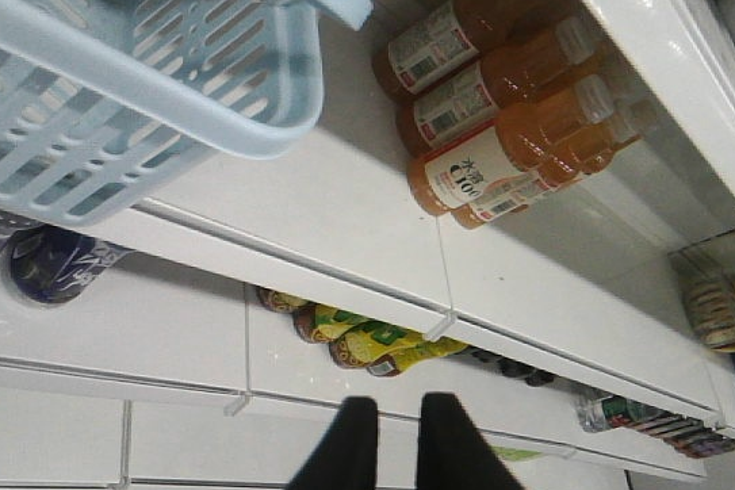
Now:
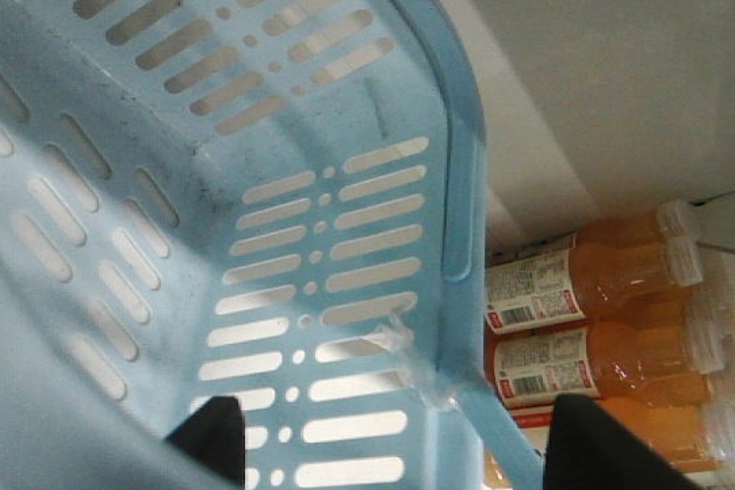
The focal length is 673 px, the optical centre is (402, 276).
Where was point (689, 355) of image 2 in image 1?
[563, 52]
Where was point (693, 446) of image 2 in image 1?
[574, 119]
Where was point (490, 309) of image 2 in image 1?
[400, 69]
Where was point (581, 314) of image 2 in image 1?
[474, 49]
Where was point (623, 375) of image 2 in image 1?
[515, 87]
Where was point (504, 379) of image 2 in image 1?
[424, 124]
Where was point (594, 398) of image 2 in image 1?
[497, 114]
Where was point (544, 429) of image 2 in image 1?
[461, 146]
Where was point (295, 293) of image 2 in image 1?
out of view
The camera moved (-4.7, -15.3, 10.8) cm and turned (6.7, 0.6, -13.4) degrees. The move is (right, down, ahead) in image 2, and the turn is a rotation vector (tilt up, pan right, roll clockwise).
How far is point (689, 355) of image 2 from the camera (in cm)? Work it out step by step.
Match in image 1: (563, 52)
Lens distortion: small
With the camera's turn undone = (563, 52) rotated by (-6.7, -0.6, 13.4) degrees = (588, 177)
Disparity in y = 177 - 355 = -178 px
Pixels from centre = 177 - 276 = -99 px
Depth = (focal length * move down - pixels from centre * move ahead) / disparity = (673 * (-15.3) - (-99) * 10.8) / (-178) = (-10296.9 - (-1069.2)) / (-178) = -9227.7 / (-178) = 51.8 cm
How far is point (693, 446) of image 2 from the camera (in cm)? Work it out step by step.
Match in image 1: (574, 119)
Lens distortion: small
With the camera's turn undone = (574, 119) rotated by (-6.7, -0.6, 13.4) degrees = (586, 242)
Disparity in y = 242 - 446 = -204 px
Pixels from centre = 242 - 276 = -34 px
Depth = (focal length * move down - pixels from centre * move ahead) / disparity = (673 * (-15.3) - (-34) * 10.8) / (-204) = (-10296.9 - (-367.2)) / (-204) = -9929.7 / (-204) = 48.7 cm
